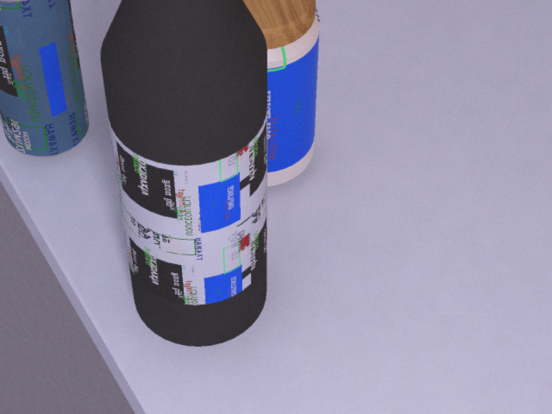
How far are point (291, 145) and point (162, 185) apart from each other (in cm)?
16.4

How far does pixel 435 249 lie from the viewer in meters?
0.72

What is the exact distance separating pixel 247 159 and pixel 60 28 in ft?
0.58

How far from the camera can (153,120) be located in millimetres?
545

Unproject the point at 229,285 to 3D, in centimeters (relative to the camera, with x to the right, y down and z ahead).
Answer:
(-2.4, 4.1, 64.4)

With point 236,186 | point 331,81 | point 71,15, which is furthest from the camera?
point 331,81

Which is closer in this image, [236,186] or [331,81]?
[236,186]

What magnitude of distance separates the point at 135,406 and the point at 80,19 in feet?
0.99

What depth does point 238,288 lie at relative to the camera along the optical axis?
0.65m

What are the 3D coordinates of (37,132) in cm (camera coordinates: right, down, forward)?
(-14.4, -4.5, 74.7)

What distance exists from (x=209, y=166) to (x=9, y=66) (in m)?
0.19

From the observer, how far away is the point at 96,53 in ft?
2.72

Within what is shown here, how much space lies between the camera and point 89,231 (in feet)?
2.40

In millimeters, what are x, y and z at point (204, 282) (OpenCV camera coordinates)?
(-37, 39, 635)

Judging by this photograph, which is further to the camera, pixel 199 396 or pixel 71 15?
pixel 71 15

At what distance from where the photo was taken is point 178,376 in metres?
0.67

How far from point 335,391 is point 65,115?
9.31 inches

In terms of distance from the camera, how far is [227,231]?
61.0cm

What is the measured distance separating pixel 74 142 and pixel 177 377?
7.09 inches

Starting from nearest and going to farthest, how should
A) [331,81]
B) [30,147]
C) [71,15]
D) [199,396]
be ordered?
1. [199,396]
2. [71,15]
3. [30,147]
4. [331,81]

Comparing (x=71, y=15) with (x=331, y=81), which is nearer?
(x=71, y=15)

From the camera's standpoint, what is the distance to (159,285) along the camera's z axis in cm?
64.4

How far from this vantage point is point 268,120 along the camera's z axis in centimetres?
70.3
